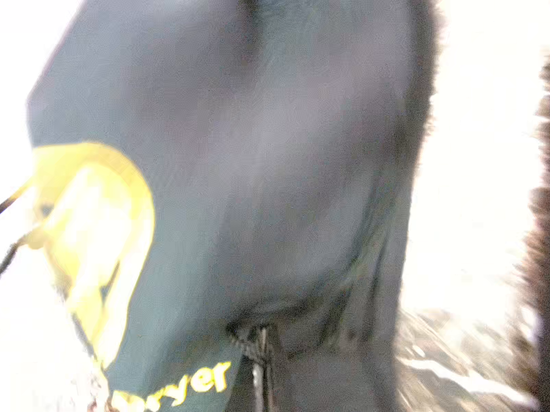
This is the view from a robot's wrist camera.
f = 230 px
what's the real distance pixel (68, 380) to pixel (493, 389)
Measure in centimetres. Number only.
29.6
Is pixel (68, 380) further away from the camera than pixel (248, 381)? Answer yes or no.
yes
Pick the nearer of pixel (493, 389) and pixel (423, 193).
pixel (493, 389)
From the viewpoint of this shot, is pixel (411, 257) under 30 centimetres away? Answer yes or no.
yes
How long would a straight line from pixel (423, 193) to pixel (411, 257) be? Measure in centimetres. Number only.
4.2
